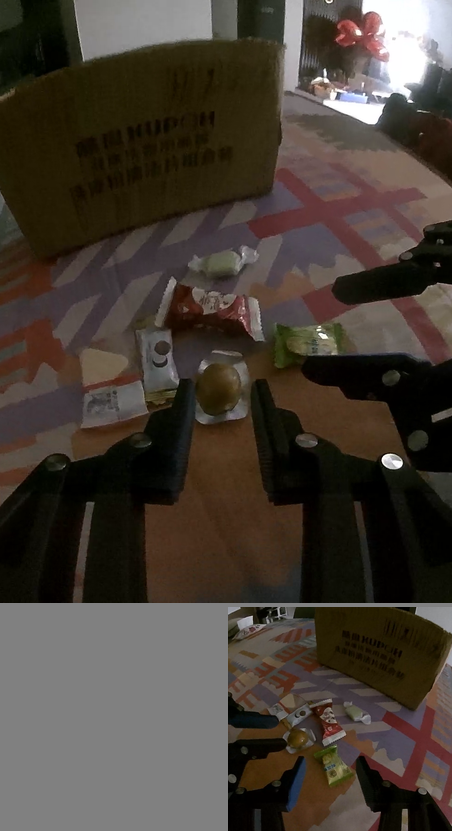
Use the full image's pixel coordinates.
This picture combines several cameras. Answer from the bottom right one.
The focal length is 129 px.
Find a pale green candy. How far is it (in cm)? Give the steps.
Pixel: (355, 713)
Edges: (343, 704), (370, 723)
Apparent span = √((370 - 343)² + (723 - 704)²) = 33 px
Physical span ≈ 5.1 cm
Depth = focal length × physical span / apparent span = 129 × 5.1 / 33 = 19.9 cm
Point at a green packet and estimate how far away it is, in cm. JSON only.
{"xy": [334, 767], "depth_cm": 14.4}
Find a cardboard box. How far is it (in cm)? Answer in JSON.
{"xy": [381, 649], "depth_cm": 15.6}
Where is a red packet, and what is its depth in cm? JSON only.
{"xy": [329, 720], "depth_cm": 16.9}
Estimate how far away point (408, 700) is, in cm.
18.8
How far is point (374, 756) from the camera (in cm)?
16.0
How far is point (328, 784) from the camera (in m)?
0.143
